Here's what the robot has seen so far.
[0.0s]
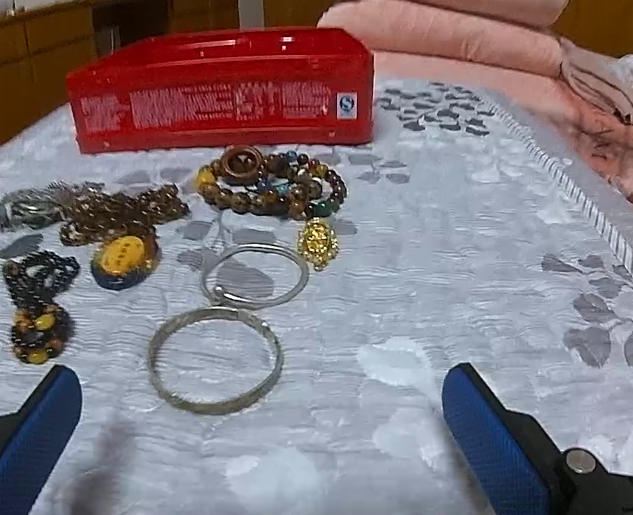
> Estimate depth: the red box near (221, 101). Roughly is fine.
From where the picture was taken, the red box near (221, 101) is about 0.30 m away.
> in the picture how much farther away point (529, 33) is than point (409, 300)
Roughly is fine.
Point (529, 33) is farther from the camera than point (409, 300) by 0.68 m.
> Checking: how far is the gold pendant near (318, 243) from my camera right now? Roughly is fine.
The depth at the gold pendant near (318, 243) is 0.21 m.
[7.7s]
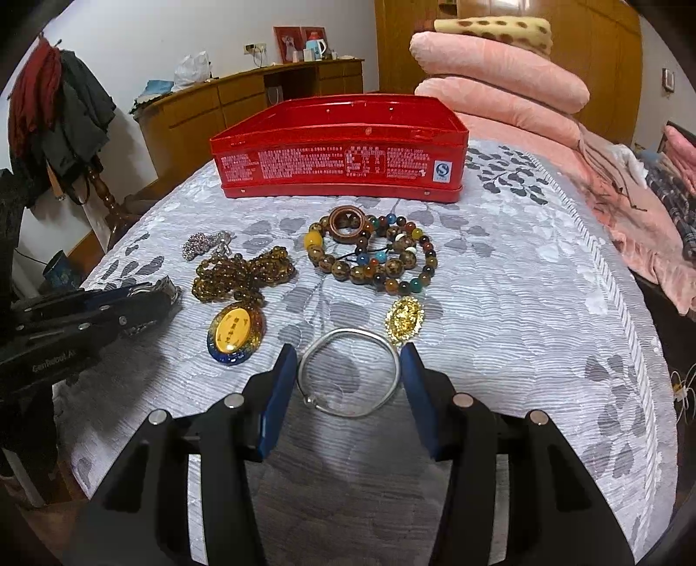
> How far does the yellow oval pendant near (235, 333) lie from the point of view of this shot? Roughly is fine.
Measured from the camera, the yellow oval pendant near (235, 333) is 0.13 m away.
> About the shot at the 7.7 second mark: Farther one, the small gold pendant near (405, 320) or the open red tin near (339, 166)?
Of the small gold pendant near (405, 320) and the open red tin near (339, 166), the more distant from the viewpoint is the open red tin.
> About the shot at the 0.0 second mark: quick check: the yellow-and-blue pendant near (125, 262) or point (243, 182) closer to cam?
Comparing how far the yellow-and-blue pendant near (125, 262) and point (243, 182) are from the camera, the nearer is the yellow-and-blue pendant near (125, 262).
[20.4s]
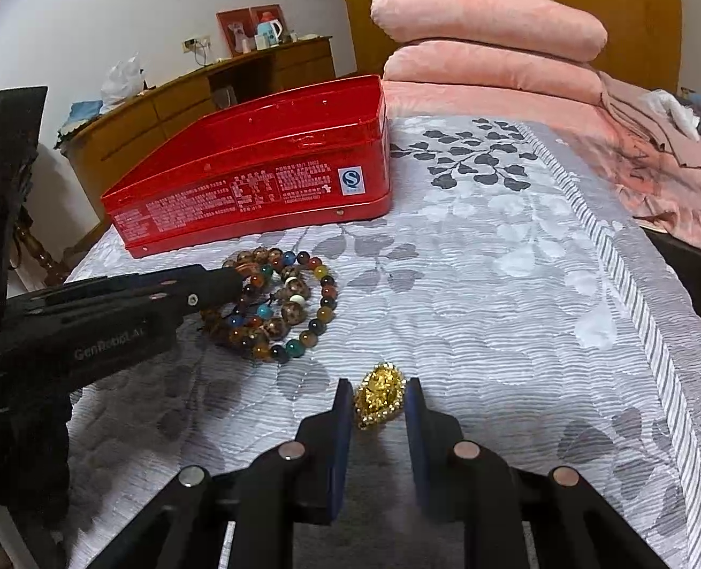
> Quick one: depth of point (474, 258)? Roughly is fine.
Point (474, 258) appears at a camera distance of 0.17 m.
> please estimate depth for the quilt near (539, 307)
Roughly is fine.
The quilt near (539, 307) is at a depth of 0.14 m.
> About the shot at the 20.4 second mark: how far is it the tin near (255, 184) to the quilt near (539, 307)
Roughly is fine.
In the real scene, the tin near (255, 184) and the quilt near (539, 307) are separated by 0.19 m, point to point.
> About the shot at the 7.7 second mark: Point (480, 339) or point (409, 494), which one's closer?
Of point (409, 494) and point (480, 339), the shallower in depth is point (409, 494).
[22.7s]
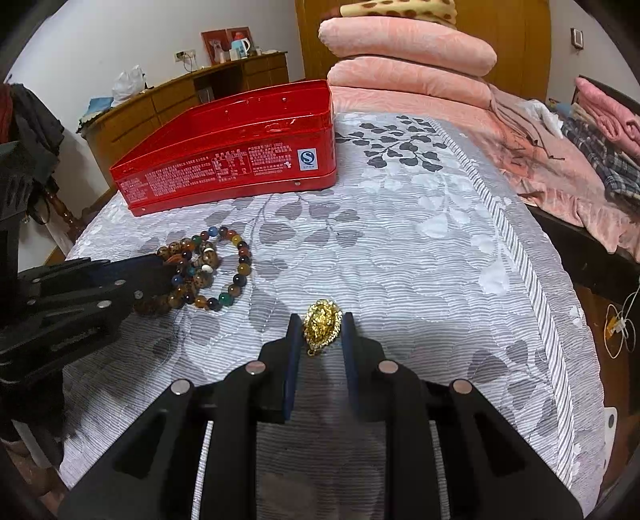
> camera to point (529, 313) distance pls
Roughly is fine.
Point (529, 313) appears at a camera distance of 0.11 m.
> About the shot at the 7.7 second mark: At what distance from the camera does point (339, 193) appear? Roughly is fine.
Looking through the camera, point (339, 193) is about 0.23 m away.
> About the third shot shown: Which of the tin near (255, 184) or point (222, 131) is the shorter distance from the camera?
Of point (222, 131) and the tin near (255, 184), the one nearer the lens is the tin near (255, 184).
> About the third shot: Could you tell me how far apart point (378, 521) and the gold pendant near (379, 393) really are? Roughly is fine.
Straight-line distance, point (378, 521) to the gold pendant near (379, 393): 0.05 m.
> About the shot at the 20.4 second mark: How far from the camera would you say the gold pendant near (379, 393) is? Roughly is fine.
The distance between the lens and the gold pendant near (379, 393) is 0.12 m.
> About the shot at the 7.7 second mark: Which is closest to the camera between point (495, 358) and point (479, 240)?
Of point (495, 358) and point (479, 240), nearest the camera position is point (495, 358).
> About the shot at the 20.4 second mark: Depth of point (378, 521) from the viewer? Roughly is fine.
The distance from the camera to point (378, 521) is 0.09 m.
